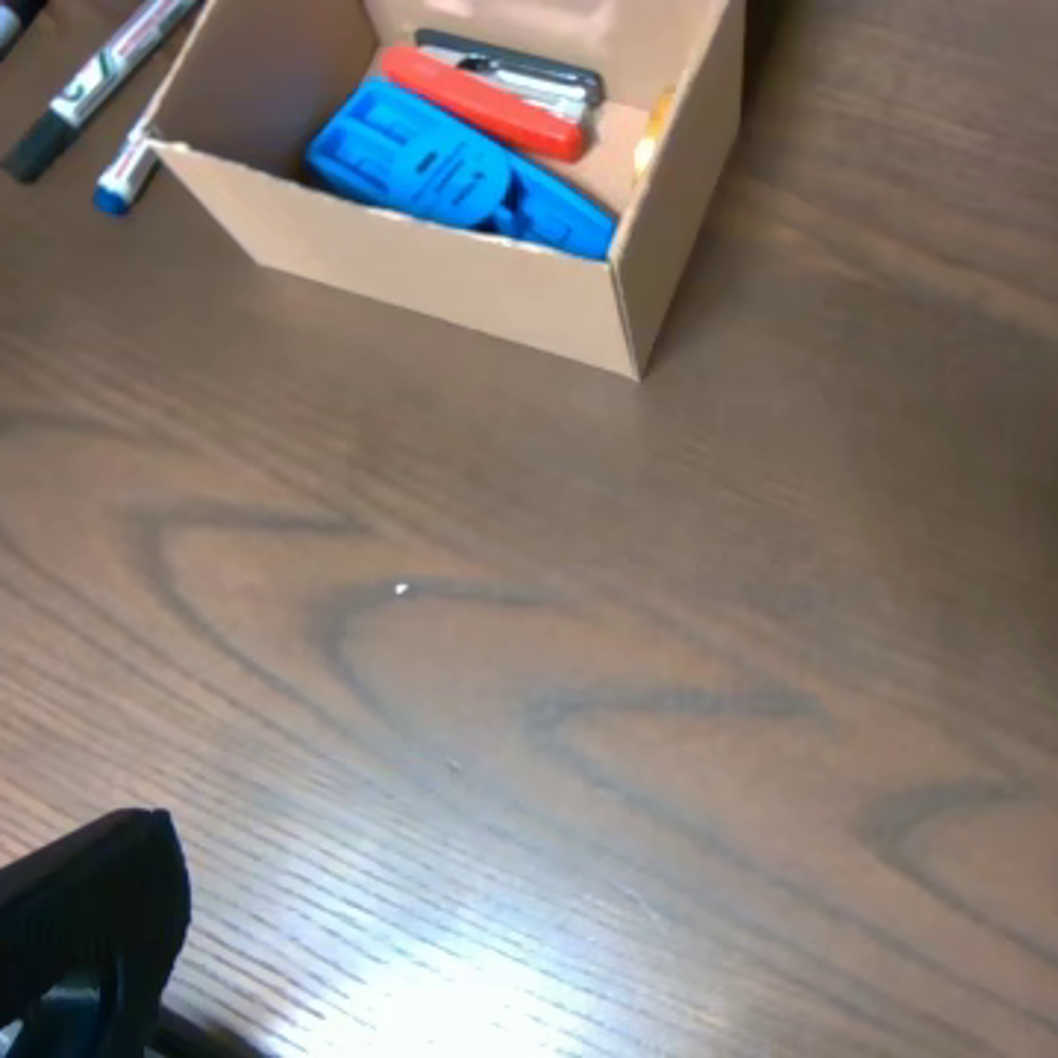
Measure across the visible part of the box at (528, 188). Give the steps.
Physical size: about 21.0 cm
Opposite edges: (189, 188), (712, 188)
Size in the image = 712 - 189 = 523 px
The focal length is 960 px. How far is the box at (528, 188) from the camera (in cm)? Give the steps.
Distance = focal length * physical size / size in the image = 960 * 21.0 / 523 = 38.5 cm
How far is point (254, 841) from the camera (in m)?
0.381
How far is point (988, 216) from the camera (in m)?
0.416
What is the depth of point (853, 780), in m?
0.363
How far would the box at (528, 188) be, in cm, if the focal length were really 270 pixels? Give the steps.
Distance = focal length * physical size / size in the image = 270 * 21.0 / 523 = 10.8 cm
